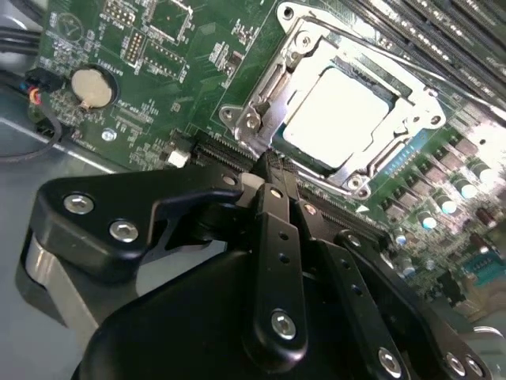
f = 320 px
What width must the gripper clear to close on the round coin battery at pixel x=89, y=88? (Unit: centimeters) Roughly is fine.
2 centimeters
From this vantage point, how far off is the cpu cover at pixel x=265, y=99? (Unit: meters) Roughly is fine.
0.16 meters
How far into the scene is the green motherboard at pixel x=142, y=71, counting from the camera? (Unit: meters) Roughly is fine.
0.16 meters
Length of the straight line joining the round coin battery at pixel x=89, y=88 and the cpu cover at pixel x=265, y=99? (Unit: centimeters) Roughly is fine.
9 centimeters
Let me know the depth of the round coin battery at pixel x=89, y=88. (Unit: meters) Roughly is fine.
0.16 meters
